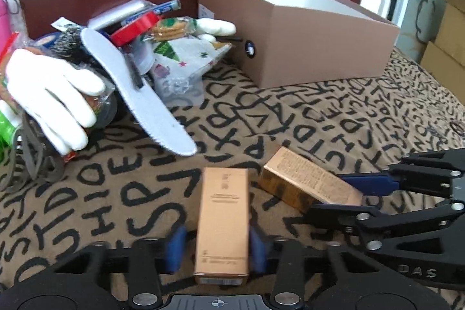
Query: how wide is the brown box at pixel 223,229, more than 2 in?
Result: Nope.
Query: Estimate the distance between the camera and the brown box at pixel 223,229.
Result: About 5.8 in.
Query: The white glove at pixel 38,80 is how far from the camera?
Result: About 6.6 in.
